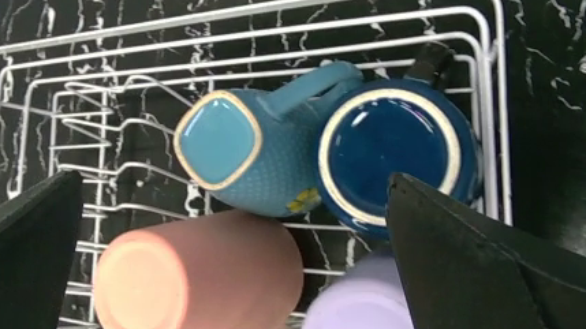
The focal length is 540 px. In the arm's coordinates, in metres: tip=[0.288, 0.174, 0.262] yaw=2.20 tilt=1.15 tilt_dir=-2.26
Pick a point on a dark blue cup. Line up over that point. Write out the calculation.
Dark blue cup: at (389, 126)
Spot straight below the gripper: (370, 206)
Offset right in the image ≈ 0.012 m
Offset up in the image ≈ 0.040 m
Image right, in the arm's axes = (cos(yaw), sin(yaw)) = (cos(2.20), sin(2.20)) = (-0.589, 0.808)
Image up, in the arm's axes = (-sin(yaw), cos(yaw)) = (-0.808, -0.589)
Move = offset right × image right + offset up × image up = 0.012 × (-0.589, 0.808) + 0.040 × (-0.808, -0.589) = (-0.039, -0.014) m
Goal = tip + move = (0.288, 0.174) + (-0.039, -0.014) = (0.249, 0.160) m
Length of the move = √((-0.039)² + (-0.014)²) = 0.041 m
Lined up to begin with (within 0.02 m)? 0.041 ≥ 0.02, so no
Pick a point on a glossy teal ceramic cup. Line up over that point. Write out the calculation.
Glossy teal ceramic cup: at (245, 142)
Spot straight below the gripper: (370, 206)
Offset right in the image ≈ -0.059 m
Offset up in the image ≈ 0.034 m
Image right, in the arm's axes = (cos(yaw), sin(yaw)) = (cos(2.20), sin(2.20)) = (-0.589, 0.808)
Image up, in the arm's axes = (-sin(yaw), cos(yaw)) = (-0.808, -0.589)
Move = offset right × image right + offset up × image up = -0.059 × (-0.589, 0.808) + 0.034 × (-0.808, -0.589) = (0.007, -0.068) m
Goal = tip + move = (0.288, 0.174) + (0.007, -0.068) = (0.295, 0.106) m
Length of the move = √(0.007² + (-0.068)²) = 0.068 m
Lined up to begin with (within 0.02 m)? 0.068 ≥ 0.02, so no
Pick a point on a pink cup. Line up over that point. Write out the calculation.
Pink cup: at (217, 276)
Spot straight below the gripper: (370, 206)
Offset right in the image ≈ -0.078 m
Offset up in the image ≈ -0.035 m
Image right, in the arm's axes = (cos(yaw), sin(yaw)) = (cos(2.20), sin(2.20)) = (-0.589, 0.808)
Image up, in the arm's axes = (-sin(yaw), cos(yaw)) = (-0.808, -0.589)
Move = offset right × image right + offset up × image up = -0.078 × (-0.589, 0.808) + (-0.035) × (-0.808, -0.589) = (0.074, -0.042) m
Goal = tip + move = (0.288, 0.174) + (0.074, -0.042) = (0.362, 0.132) m
Length of the move = √(0.074² + (-0.042)²) = 0.085 m
Lined up to begin with (within 0.02 m)? 0.085 ≥ 0.02, so no
